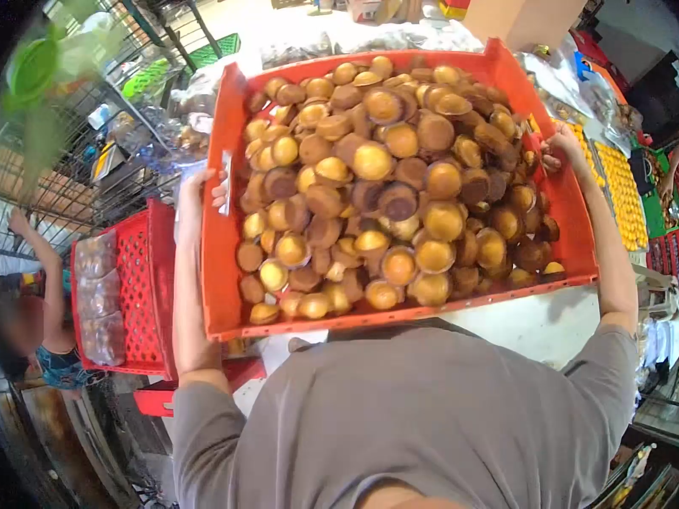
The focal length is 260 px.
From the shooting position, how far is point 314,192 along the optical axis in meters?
0.299

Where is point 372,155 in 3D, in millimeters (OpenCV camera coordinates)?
(36, -114, 283)

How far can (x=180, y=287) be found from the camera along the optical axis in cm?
30.0

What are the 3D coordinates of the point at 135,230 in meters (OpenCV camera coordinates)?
(-0.693, -0.082, 0.679)

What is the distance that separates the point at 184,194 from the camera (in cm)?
29.0

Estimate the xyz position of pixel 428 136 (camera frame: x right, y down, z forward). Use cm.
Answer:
(10.7, -14.5, 28.2)

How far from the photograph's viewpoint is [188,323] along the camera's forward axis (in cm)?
29.4

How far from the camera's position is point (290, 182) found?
331 mm

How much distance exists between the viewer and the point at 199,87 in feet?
1.808

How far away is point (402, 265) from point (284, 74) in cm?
42.9

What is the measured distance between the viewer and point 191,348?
0.950 ft

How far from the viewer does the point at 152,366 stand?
621 millimetres

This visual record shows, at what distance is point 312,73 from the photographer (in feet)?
1.370
